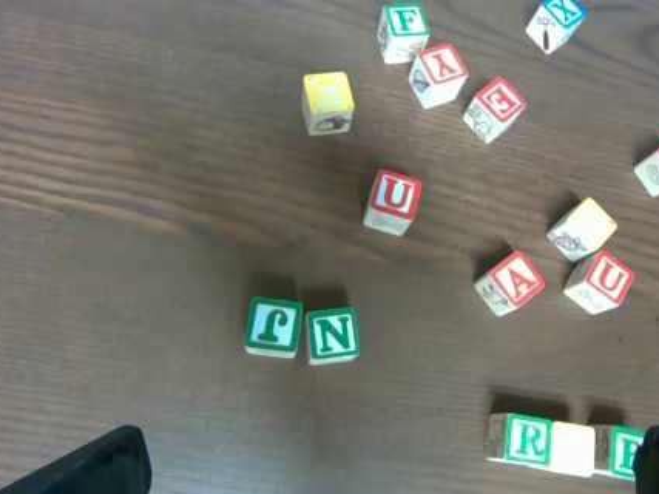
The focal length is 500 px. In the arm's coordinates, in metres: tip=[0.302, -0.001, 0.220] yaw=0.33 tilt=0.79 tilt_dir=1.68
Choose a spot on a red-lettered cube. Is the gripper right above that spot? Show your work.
Red-lettered cube: at (513, 283)
Spot straight below the gripper: (304, 442)
Gap right in the image ≈ 0.128 m
Gap up in the image ≈ 0.102 m
Image right, in the arm's axes = (cos(yaw), sin(yaw)) = (cos(0.33), sin(0.33)) = (0.946, 0.324)
Image up, in the arm's axes = (-sin(yaw), cos(yaw)) = (-0.324, 0.946)
Move = gap right · image right + gap up · image up = 0.128 · (0.946, 0.324) + 0.102 · (-0.324, 0.946) = (0.088, 0.138) m
Target = tip + move = (0.302, -0.001) + (0.088, 0.138) = (0.390, 0.137) m
Distance to move = √(0.088² + 0.138²) = 0.164 m
Lined up (within 0.02 m)? 0.164 ≥ 0.02, so no
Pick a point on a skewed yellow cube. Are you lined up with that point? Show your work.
Skewed yellow cube: at (327, 98)
Spot straight below the gripper: (304, 442)
Gap right in the image ≈ 0.000 m
Gap up in the image ≈ 0.223 m
Image right, in the arm's axes = (cos(yaw), sin(yaw)) = (cos(0.33), sin(0.33)) = (0.946, 0.324)
Image up, in the arm's axes = (-sin(yaw), cos(yaw)) = (-0.324, 0.946)
Move = gap right · image right + gap up · image up = 0.000 · (0.946, 0.324) + 0.223 · (-0.324, 0.946) = (-0.072, 0.211) m
Target = tip + move = (0.302, -0.001) + (-0.072, 0.211) = (0.230, 0.210) m
Distance to move = √((-0.072)² + 0.211²) = 0.223 m
Lined up (within 0.02 m)? 0.223 ≥ 0.02, so no
